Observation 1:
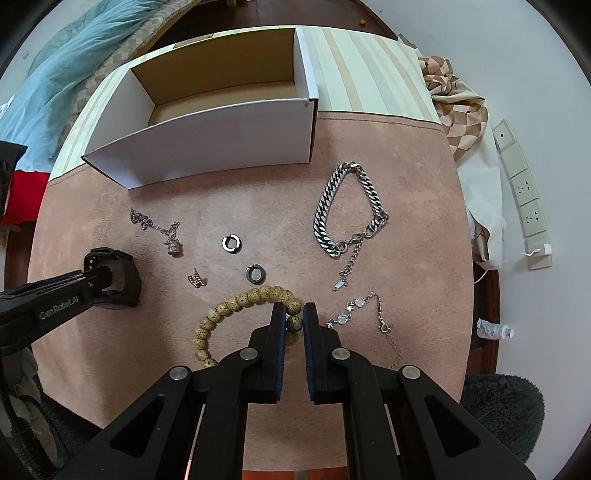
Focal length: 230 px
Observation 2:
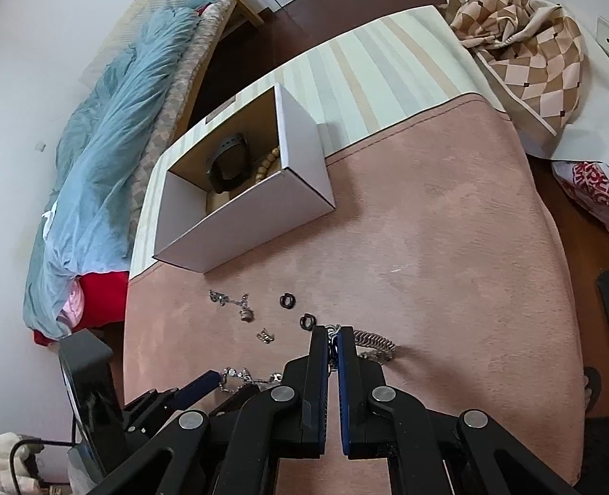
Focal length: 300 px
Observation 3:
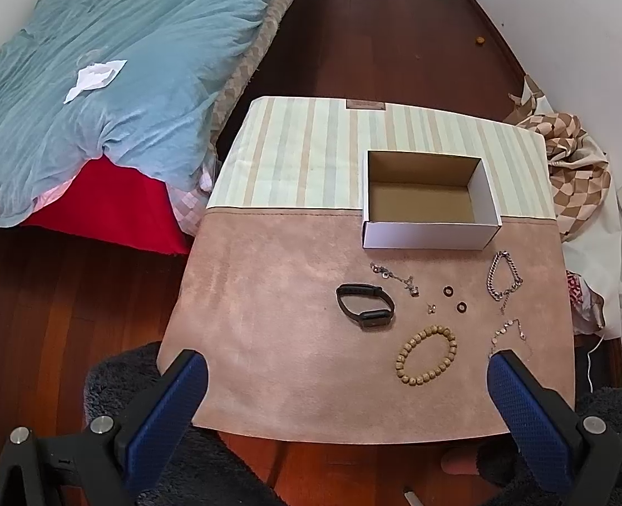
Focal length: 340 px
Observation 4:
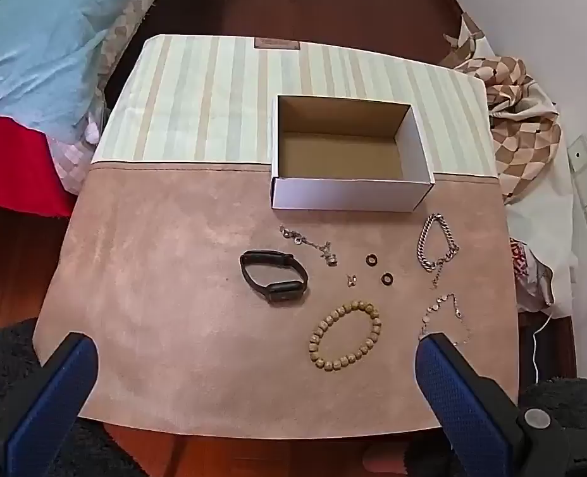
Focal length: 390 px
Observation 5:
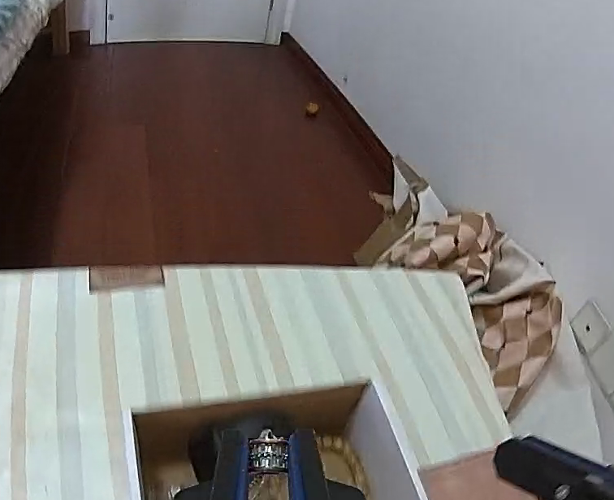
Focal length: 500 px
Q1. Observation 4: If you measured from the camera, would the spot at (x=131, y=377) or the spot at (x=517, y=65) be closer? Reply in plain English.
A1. The spot at (x=131, y=377), by the look of it.

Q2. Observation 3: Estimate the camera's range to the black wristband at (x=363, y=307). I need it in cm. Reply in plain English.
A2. 43.0 centimetres, roughly.

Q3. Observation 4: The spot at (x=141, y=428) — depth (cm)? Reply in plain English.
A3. Estimated at 33.9 centimetres.

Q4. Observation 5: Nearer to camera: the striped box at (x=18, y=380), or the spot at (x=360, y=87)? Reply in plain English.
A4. The nearer one is the striped box at (x=18, y=380).

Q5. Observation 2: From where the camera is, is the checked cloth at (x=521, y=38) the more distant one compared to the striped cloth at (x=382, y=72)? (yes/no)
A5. yes

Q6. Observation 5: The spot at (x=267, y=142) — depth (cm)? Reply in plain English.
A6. Roughly 162.5 centimetres from the viewpoint.

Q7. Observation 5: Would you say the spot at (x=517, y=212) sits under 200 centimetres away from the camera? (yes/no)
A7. yes

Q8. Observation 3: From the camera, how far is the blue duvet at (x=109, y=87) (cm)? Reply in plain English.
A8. The camera is 45.4 centimetres from the blue duvet at (x=109, y=87).

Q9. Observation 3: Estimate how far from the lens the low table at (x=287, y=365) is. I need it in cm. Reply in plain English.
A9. About 40.3 centimetres.

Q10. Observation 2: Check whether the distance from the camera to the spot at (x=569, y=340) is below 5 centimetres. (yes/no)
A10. no

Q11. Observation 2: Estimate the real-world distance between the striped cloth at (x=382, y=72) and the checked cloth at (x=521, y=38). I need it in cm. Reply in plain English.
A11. Straight line: 48.7 centimetres.

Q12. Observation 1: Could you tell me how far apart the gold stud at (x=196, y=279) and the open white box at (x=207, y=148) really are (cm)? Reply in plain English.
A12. Just about 9.6 centimetres.

